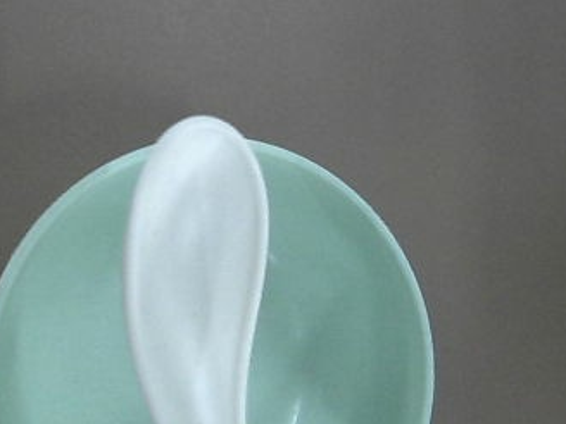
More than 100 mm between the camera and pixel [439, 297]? yes
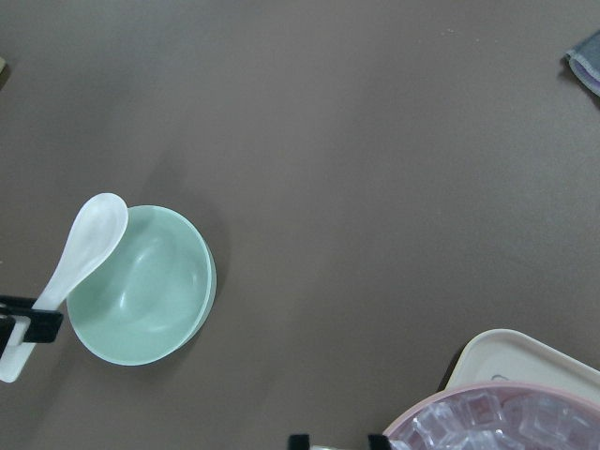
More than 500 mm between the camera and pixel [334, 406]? no
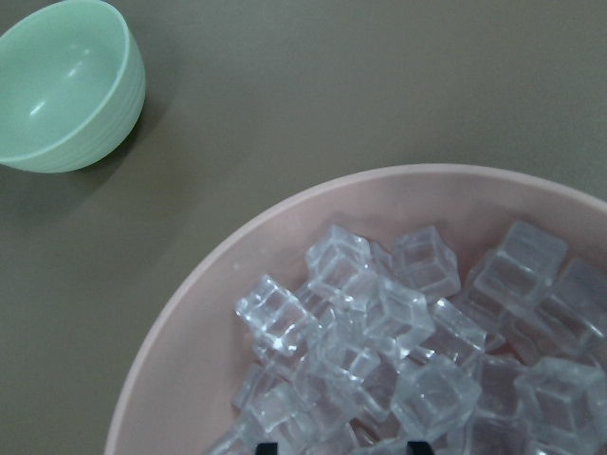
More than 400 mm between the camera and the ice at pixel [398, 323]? no
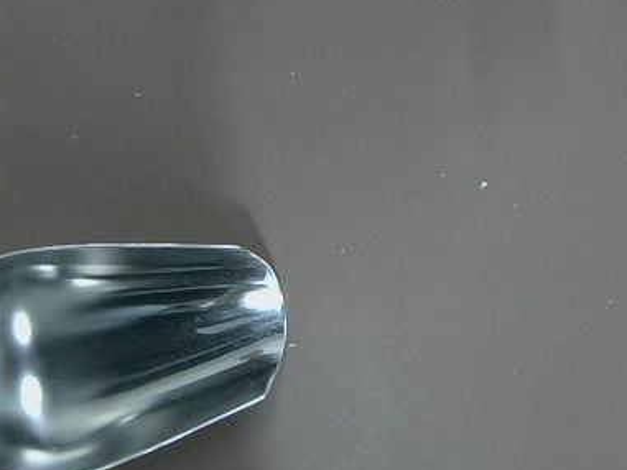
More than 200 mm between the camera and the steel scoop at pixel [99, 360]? yes
